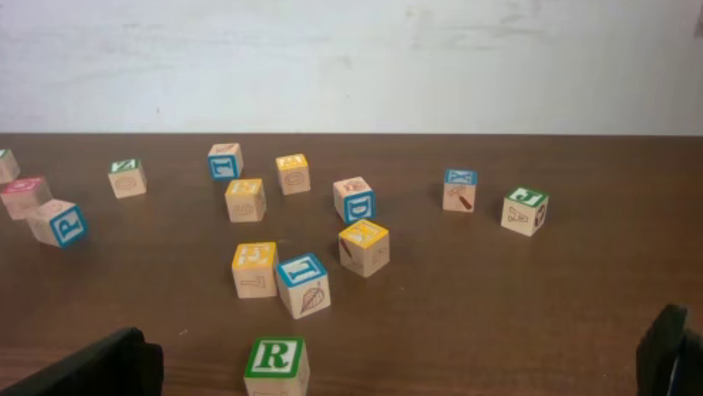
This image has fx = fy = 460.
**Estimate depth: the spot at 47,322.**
The spot at 47,322 sits 35.4 centimeters from the camera.

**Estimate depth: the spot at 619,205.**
The spot at 619,205 sits 44.7 centimeters from the camera.

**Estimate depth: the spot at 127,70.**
The spot at 127,70 sits 62.6 centimeters from the camera.

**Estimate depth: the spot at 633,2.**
The spot at 633,2 sits 51.2 centimeters from the camera.

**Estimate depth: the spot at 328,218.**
The spot at 328,218 sits 45.5 centimeters from the camera.

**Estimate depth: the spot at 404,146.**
The spot at 404,146 sits 59.4 centimeters from the camera.

